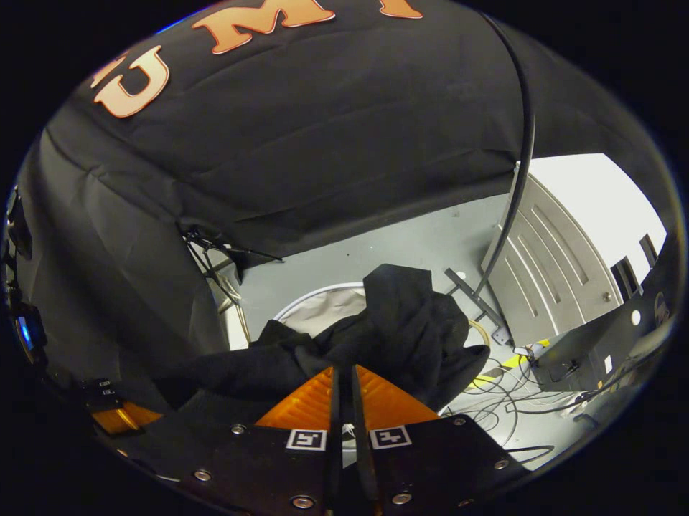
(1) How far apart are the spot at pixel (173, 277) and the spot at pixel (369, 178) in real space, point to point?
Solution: 95.2 centimeters.
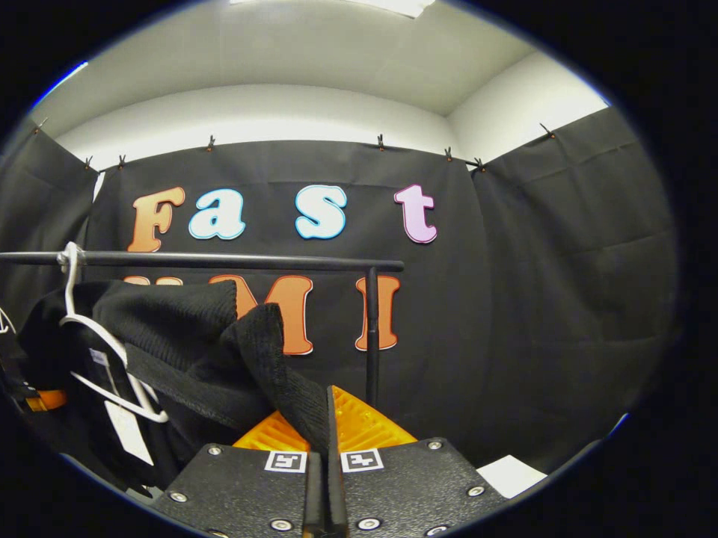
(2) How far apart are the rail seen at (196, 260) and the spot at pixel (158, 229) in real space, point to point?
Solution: 88.7 centimeters.
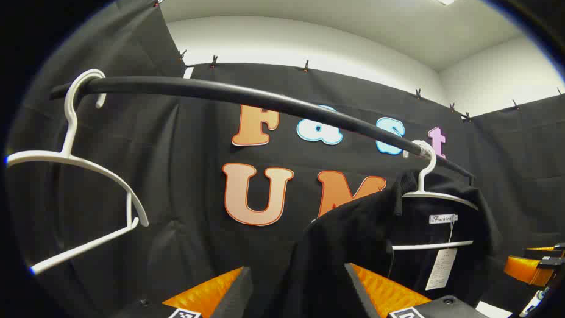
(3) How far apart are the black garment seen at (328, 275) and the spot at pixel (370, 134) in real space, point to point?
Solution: 23.6 centimeters.
